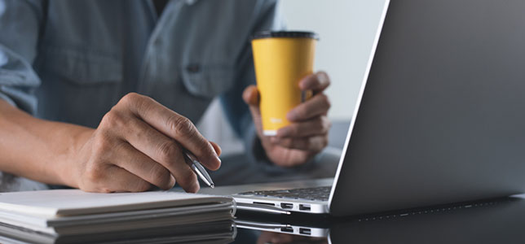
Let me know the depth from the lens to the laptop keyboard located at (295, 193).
77.9 cm

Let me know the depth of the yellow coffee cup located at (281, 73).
101.5 cm

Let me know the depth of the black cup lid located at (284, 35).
97.8 cm

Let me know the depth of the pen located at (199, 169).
72.6 cm

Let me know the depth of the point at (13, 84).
113.8 cm

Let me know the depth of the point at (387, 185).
69.3 cm

